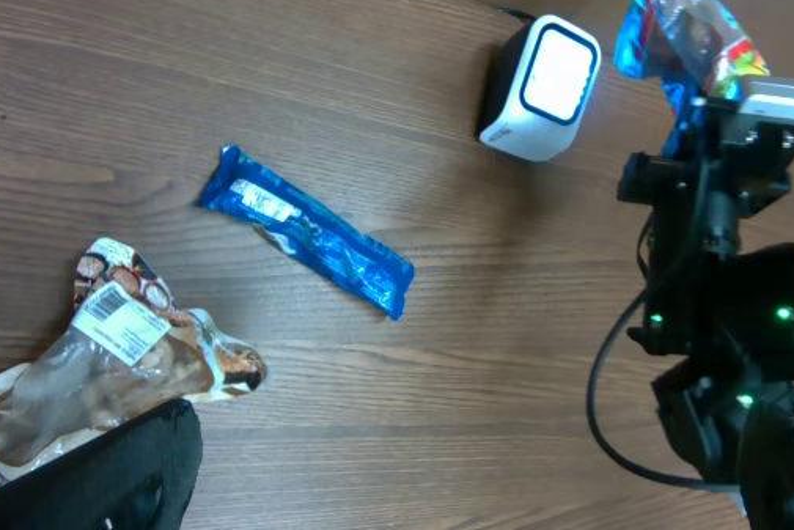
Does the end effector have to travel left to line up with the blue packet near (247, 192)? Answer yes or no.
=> yes
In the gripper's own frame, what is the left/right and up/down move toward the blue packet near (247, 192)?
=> Left by 168 millimeters / down by 65 millimeters.
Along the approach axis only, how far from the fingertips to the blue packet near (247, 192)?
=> 307 millimeters.
